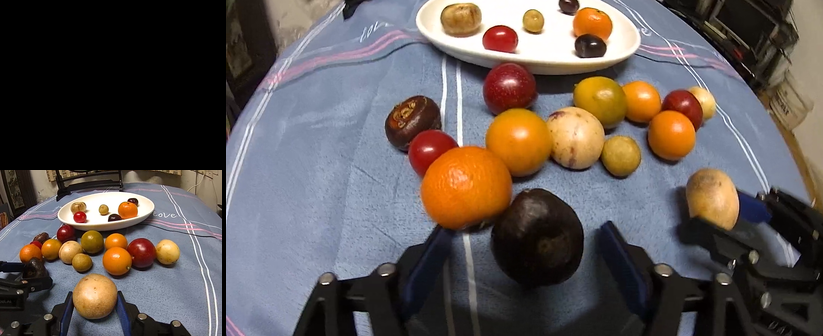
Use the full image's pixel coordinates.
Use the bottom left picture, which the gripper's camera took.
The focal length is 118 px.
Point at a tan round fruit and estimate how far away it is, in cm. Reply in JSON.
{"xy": [94, 295], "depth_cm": 9.7}
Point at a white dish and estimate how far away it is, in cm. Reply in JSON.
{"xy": [143, 216], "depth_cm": 20.1}
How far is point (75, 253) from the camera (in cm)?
18.3
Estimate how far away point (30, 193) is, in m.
1.243
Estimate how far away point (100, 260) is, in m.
0.186
